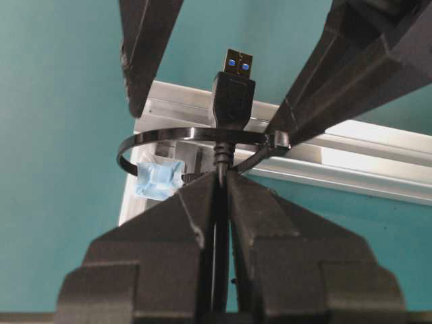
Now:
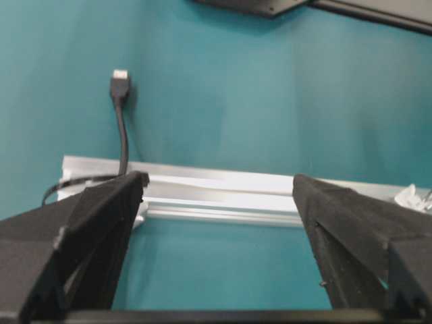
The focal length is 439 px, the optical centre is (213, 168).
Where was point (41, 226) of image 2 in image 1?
on the gripper
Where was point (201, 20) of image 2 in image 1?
out of view
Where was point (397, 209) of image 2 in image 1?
on the gripper
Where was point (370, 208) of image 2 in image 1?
on the gripper
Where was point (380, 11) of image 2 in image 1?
out of view
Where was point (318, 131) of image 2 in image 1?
out of view
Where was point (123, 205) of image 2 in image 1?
on the gripper
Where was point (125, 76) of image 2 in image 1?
out of view
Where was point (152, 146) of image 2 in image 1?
[263, 70]
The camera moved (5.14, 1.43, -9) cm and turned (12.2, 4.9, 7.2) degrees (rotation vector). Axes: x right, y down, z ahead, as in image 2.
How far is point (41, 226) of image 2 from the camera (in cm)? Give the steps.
Match in image 1: it moves with the camera, so can't triangulate
Estimated depth ≈ 8.7 cm
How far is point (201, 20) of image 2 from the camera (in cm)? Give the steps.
Match in image 1: out of view, so can't triangulate
Estimated depth ≈ 45.0 cm
